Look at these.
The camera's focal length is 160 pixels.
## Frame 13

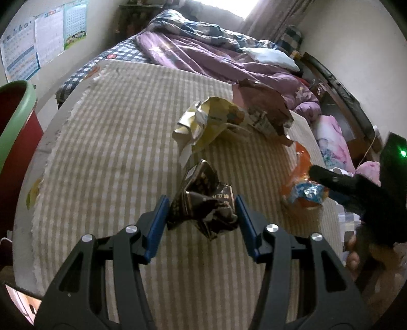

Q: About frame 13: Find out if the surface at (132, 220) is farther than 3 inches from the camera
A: yes
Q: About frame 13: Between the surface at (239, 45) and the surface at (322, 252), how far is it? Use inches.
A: 70.3 inches
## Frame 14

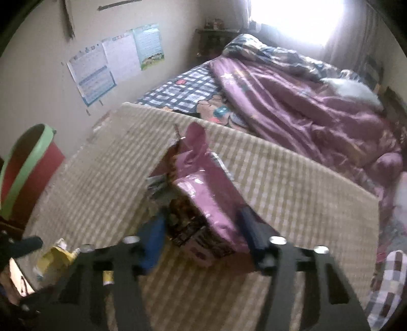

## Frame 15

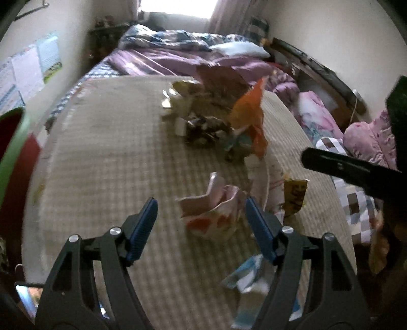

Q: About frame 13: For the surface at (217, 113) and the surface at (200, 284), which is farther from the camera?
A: the surface at (217, 113)
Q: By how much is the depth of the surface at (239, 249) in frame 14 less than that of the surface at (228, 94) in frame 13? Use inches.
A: 7.5 inches
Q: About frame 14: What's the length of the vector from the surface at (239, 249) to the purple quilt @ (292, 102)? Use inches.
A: 36.5 inches
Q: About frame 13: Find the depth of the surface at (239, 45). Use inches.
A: 49.3 inches
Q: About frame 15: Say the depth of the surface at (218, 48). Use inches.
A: 49.2 inches
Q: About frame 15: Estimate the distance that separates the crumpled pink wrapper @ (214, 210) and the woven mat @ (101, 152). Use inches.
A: 6.3 inches
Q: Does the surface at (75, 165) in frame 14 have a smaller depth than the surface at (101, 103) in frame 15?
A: yes
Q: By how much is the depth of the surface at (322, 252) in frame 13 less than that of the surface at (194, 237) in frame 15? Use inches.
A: 3.7 inches
